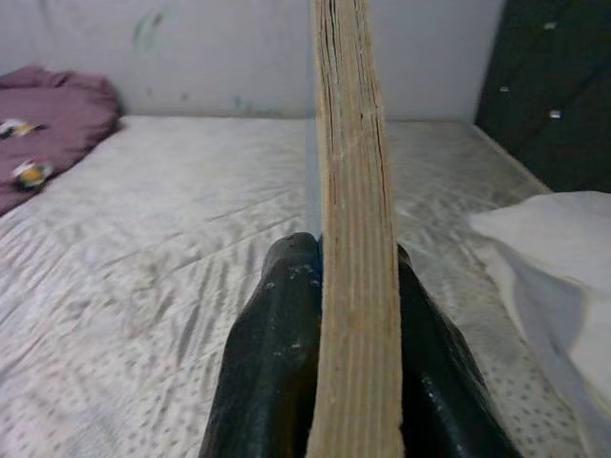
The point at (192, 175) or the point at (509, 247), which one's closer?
point at (509, 247)
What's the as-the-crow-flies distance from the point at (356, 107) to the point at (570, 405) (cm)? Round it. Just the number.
53
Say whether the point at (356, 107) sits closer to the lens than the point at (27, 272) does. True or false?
true
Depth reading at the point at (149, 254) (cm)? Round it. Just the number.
69
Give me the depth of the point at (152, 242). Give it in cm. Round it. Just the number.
72
